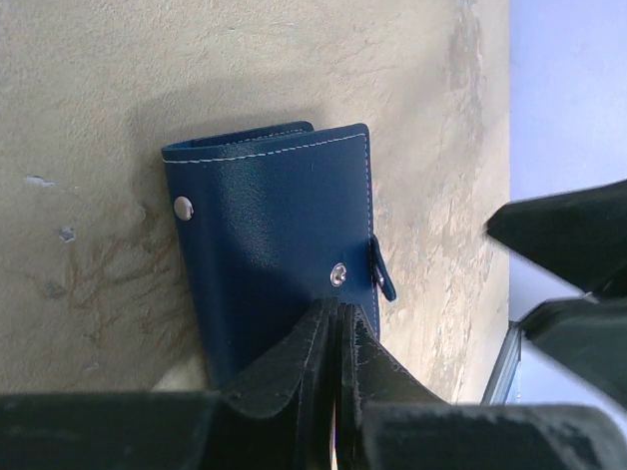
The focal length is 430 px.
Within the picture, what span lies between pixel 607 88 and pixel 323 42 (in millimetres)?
397

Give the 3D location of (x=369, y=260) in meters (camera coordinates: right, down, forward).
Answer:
(0.023, 0.010, 0.170)

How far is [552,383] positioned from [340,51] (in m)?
0.690

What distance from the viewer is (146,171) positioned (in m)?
0.124

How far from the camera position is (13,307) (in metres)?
0.103

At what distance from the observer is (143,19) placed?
0.388 ft

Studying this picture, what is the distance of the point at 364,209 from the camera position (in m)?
0.162

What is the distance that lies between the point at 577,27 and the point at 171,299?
478 mm

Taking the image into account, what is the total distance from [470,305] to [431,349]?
10.2cm

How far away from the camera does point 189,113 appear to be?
133mm

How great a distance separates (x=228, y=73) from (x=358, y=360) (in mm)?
102

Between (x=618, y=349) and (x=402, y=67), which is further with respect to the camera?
(x=402, y=67)

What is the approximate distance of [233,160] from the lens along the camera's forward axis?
0.384ft

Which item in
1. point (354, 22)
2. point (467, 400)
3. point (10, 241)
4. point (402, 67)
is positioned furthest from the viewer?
point (467, 400)

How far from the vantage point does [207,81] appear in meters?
0.137

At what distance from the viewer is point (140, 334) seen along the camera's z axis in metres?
0.128

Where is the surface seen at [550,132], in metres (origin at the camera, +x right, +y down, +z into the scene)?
(0.276, -0.120, 0.473)

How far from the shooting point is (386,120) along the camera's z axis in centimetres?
23.2

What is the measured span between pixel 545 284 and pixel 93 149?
60.7 centimetres

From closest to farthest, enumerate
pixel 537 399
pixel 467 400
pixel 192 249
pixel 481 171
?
pixel 192 249 < pixel 481 171 < pixel 467 400 < pixel 537 399

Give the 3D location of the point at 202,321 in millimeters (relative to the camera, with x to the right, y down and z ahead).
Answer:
(-33, 26, 134)

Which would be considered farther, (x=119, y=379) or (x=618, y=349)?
(x=119, y=379)

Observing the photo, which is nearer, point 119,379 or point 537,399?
point 119,379
